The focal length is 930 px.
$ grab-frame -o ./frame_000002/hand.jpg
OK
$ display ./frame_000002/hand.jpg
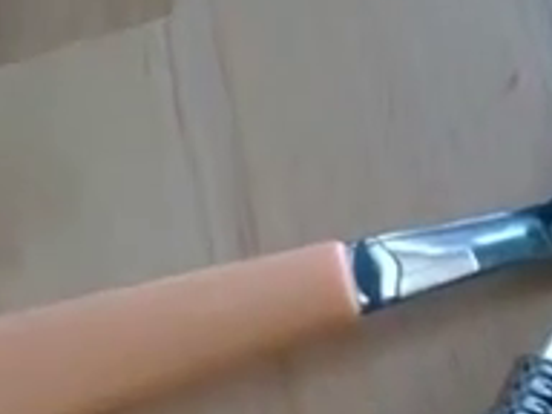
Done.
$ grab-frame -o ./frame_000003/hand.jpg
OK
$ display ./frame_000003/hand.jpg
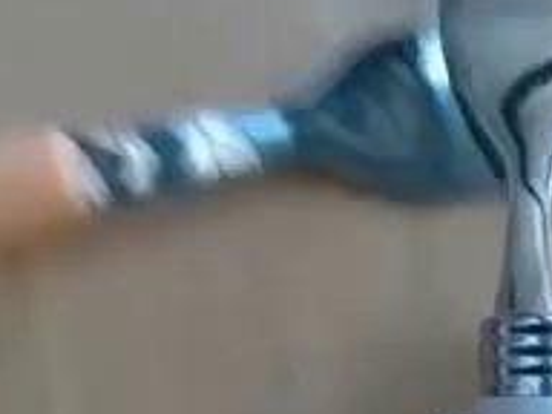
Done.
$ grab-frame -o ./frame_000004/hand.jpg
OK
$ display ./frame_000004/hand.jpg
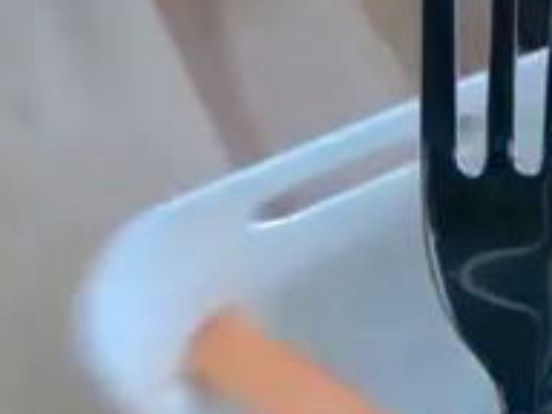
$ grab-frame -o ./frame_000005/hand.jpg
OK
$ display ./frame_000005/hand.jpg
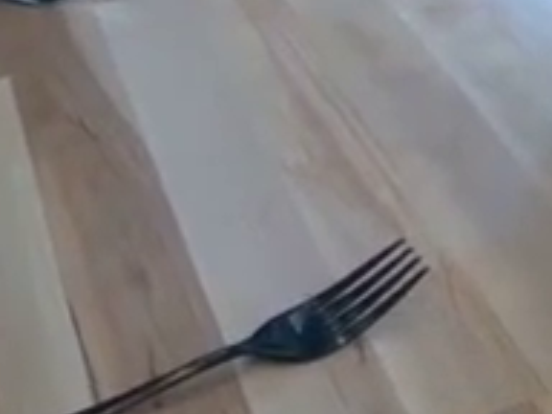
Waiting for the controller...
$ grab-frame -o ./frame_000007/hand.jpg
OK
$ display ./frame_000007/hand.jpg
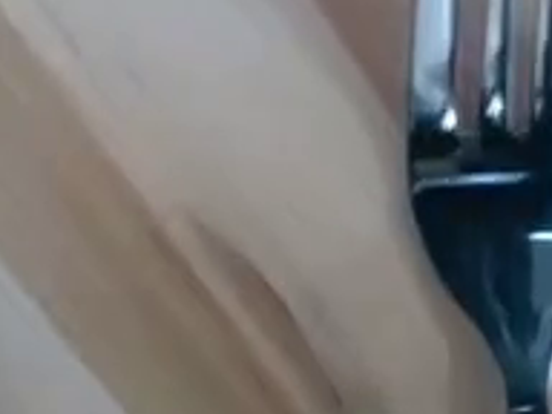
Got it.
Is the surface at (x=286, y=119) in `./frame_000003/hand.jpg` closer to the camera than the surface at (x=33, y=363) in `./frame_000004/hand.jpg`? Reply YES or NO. YES
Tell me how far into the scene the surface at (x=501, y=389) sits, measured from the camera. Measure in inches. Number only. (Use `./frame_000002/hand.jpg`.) 4.1
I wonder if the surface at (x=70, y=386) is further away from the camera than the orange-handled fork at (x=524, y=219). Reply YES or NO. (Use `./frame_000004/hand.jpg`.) YES
